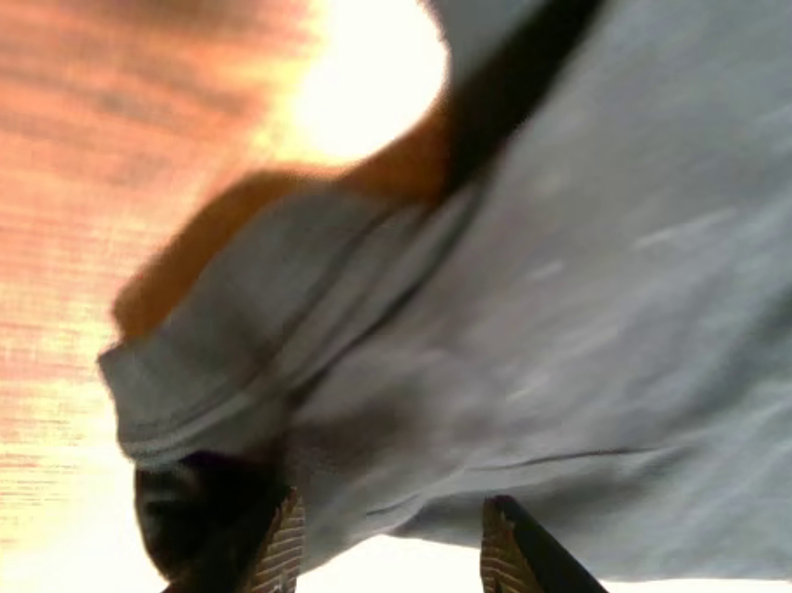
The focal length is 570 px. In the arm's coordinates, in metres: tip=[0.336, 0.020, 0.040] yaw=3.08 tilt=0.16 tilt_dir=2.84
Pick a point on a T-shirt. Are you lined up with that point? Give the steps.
T-shirt: pixel (632, 342)
Going straight down, the gripper lands at: (362, 365)
Error right in the image ≈ 0.071 m
Error up in the image ≈ 0.000 m
Image right, in the arm's axes = (cos(yaw), sin(yaw)) = (cos(3.08), sin(3.08)) = (-0.998, 0.062)
Image up, in the arm's axes = (-sin(yaw), cos(yaw)) = (-0.062, -0.998)
Move = error right · image right + error up · image up = 0.071 · (-0.998, 0.062) + 0.000 · (-0.062, -0.998) = (-0.071, 0.004) m
Goal = tip + move = (0.336, 0.020) + (-0.071, 0.004) = (0.265, 0.024) m
Distance to move = √((-0.071)² + 0.004²) = 0.071 m
Lined up (within 0.02 m)? 0.071 ≥ 0.02, so no
